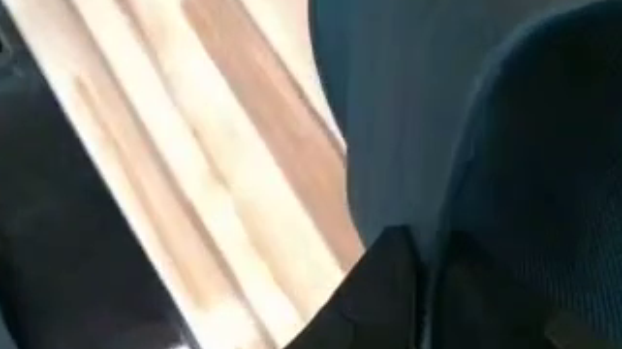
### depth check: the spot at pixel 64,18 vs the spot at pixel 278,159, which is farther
the spot at pixel 64,18

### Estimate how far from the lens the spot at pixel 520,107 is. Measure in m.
0.149 meters

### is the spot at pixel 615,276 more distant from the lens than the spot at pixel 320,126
nope

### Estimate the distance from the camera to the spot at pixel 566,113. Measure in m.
0.145 meters

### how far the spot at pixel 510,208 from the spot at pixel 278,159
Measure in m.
0.146 meters

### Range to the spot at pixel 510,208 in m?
0.155 meters

